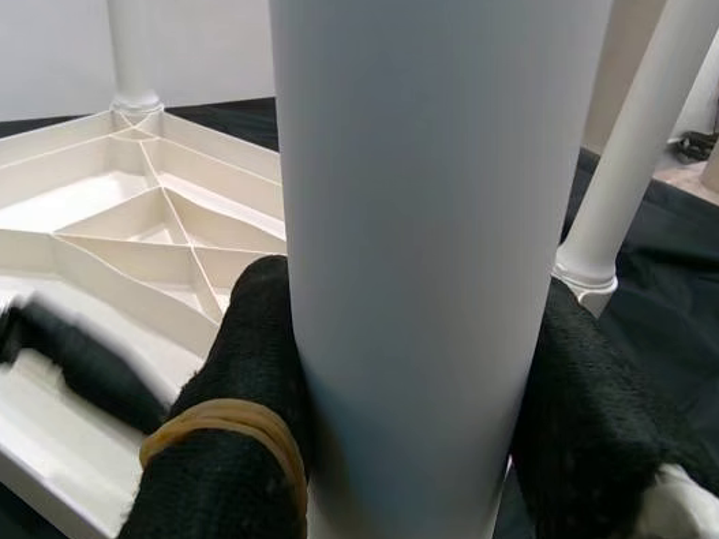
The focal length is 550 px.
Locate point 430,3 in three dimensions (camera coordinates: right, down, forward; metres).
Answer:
(0.007, -0.025, 0.053)

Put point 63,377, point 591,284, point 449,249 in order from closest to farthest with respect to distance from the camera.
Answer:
point 449,249
point 63,377
point 591,284

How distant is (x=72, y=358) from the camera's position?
0.618ft

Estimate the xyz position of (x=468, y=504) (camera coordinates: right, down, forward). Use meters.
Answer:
(0.015, 0.032, 0.075)

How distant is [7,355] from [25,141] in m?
0.317

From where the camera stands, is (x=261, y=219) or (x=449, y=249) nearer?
(x=449, y=249)

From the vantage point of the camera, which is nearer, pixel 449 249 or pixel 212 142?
pixel 449 249

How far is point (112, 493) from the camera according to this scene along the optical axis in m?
0.240

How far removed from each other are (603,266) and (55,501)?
367 millimetres

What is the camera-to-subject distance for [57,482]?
0.238 m

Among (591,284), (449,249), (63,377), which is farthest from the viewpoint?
(591,284)

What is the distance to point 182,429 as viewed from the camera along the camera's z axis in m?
0.056

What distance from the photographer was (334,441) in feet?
0.228

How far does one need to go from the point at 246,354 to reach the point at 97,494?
8.66 inches

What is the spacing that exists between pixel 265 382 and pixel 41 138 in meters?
0.474

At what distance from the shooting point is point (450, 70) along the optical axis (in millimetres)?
54

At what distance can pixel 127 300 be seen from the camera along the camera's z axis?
33.2cm

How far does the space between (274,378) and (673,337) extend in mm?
408

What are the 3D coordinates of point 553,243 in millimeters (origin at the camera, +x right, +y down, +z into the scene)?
(21, -3, 61)

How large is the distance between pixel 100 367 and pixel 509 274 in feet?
0.564

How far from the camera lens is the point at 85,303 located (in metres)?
0.341

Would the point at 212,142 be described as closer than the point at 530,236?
No

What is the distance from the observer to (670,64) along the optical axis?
35.1 centimetres
